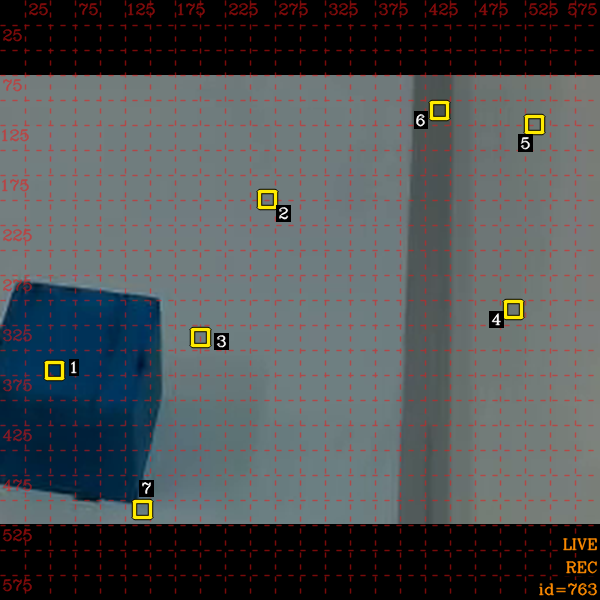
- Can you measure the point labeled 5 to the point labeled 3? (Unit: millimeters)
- 193 mm.
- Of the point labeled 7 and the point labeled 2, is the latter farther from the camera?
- Yes.
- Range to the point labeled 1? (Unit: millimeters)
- 432 mm.
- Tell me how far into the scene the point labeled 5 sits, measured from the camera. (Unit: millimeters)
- 622 mm.
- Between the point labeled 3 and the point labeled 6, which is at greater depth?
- The point labeled 6.
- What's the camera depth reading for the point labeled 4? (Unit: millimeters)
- 542 mm.
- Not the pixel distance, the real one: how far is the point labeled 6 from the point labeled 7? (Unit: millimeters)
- 243 mm.
